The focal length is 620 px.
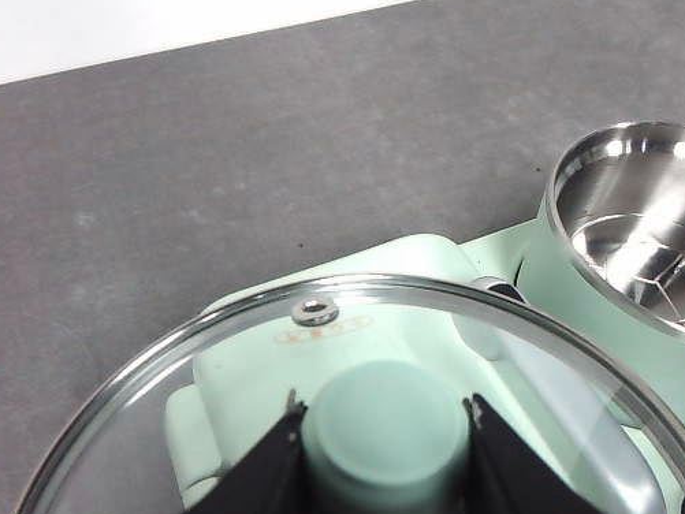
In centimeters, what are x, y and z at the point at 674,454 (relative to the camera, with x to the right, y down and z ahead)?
(8.2, 4.9, 14.8)

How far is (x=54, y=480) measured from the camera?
0.151 metres

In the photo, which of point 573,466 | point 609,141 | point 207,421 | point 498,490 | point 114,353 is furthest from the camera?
point 114,353

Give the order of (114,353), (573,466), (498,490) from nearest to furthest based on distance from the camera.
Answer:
(498,490), (573,466), (114,353)

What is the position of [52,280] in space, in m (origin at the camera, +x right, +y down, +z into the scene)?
(-0.202, 0.017, 0.453)

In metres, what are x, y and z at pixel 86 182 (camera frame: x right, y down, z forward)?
(-0.203, -0.059, 0.515)

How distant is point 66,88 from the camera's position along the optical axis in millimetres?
591

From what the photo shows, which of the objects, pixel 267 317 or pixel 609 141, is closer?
pixel 267 317

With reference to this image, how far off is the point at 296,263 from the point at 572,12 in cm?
47.6

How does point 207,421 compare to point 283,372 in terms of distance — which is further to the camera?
point 207,421

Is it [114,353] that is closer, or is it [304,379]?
[304,379]

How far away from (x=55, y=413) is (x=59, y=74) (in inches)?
13.85

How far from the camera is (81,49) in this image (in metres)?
0.598

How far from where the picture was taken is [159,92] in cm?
59.2

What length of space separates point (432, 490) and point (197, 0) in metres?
0.601

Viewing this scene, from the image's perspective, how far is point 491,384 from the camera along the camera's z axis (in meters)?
0.240

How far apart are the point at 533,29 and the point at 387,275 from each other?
0.597 meters

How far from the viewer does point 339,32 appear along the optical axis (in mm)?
667

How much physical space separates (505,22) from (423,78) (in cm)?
14.7

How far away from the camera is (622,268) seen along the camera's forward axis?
1.244 feet

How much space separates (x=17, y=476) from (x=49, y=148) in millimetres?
283

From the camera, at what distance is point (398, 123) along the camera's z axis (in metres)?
0.573

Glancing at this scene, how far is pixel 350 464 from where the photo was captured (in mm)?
97
